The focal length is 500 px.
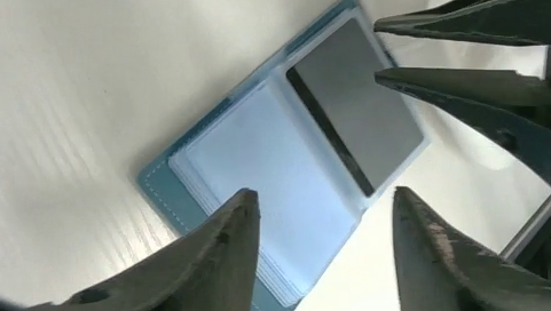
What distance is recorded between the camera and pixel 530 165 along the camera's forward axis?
16.8 centimetres

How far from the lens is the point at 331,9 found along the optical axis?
10.81 inches

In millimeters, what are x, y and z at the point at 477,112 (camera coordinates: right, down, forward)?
(78, -17, 184)

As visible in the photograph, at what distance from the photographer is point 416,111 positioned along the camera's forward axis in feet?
0.953

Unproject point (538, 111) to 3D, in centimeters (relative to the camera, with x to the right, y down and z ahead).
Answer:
(9.4, -1.6, 16.6)

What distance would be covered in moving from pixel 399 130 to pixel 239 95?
0.331ft

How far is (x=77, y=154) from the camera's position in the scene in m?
0.203

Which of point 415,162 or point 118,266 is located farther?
point 415,162

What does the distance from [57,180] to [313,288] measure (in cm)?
13.7

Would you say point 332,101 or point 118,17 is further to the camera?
point 332,101

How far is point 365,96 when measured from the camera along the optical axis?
0.268m

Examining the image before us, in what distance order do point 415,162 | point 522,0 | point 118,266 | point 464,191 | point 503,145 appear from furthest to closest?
1. point 464,191
2. point 415,162
3. point 118,266
4. point 503,145
5. point 522,0

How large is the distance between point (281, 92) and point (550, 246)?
0.283 m

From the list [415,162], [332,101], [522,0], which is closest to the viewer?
[522,0]

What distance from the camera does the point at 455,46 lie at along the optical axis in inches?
10.91

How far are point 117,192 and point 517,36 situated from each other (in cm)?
16.6

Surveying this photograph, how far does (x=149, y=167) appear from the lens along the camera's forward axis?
0.215m

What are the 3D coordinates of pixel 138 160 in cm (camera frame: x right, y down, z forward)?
(-5.7, 0.2, 21.6)

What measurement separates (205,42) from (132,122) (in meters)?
0.051

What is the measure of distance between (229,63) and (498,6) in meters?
0.125

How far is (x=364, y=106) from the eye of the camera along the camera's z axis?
0.267m

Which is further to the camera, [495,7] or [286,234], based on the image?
[286,234]

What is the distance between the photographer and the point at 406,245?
11.6 cm
